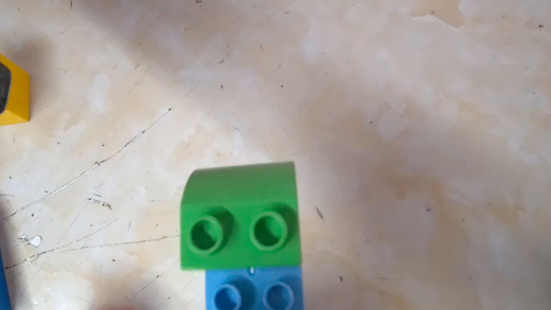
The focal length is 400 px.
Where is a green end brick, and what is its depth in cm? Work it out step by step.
Position in the image: (239, 203)
Edge pixels: (181, 219), (298, 213)
Apparent size = sqrt((298 - 181)**2 + (219 - 213)**2) = 117 px
Actual size ~ 3.0 cm
Depth = focal length * actual size / apparent size = 400 * 3.0 / 117 = 10.3 cm
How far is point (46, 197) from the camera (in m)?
0.248
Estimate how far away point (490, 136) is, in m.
0.221
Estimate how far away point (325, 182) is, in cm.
22.8
